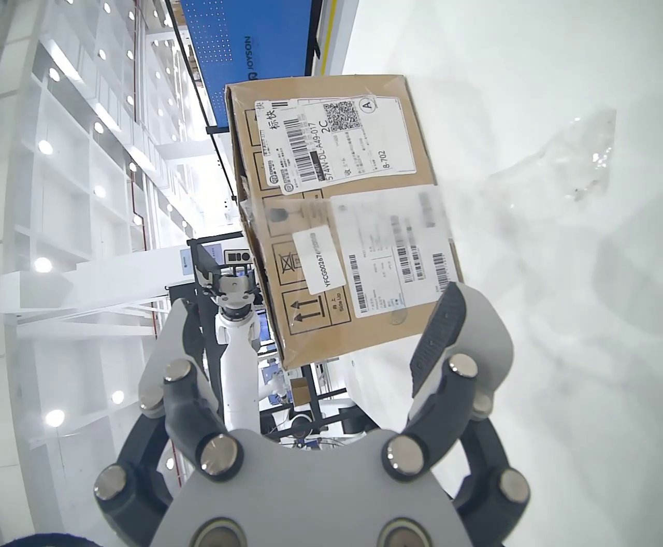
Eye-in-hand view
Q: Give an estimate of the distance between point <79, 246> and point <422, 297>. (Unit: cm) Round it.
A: 511 centimeters
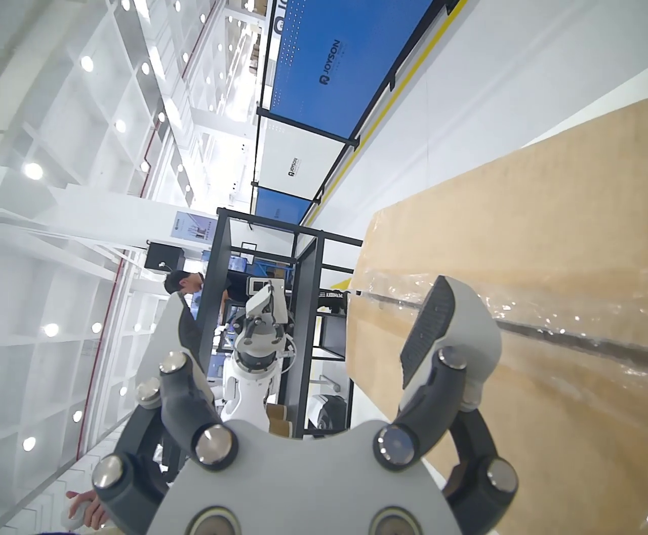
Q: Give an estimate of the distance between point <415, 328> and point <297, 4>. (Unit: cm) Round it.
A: 236 centimeters
